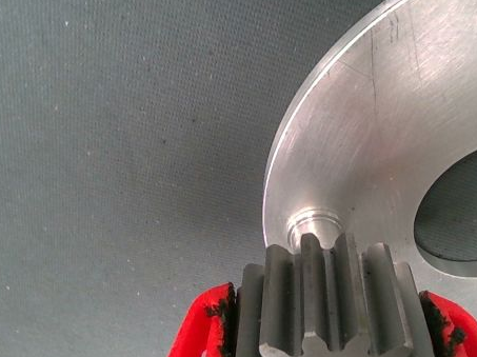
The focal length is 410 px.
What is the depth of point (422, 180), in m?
0.104
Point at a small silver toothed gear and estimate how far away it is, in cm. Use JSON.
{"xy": [334, 353], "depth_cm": 7.3}
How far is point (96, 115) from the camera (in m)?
0.097
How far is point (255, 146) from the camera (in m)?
0.104
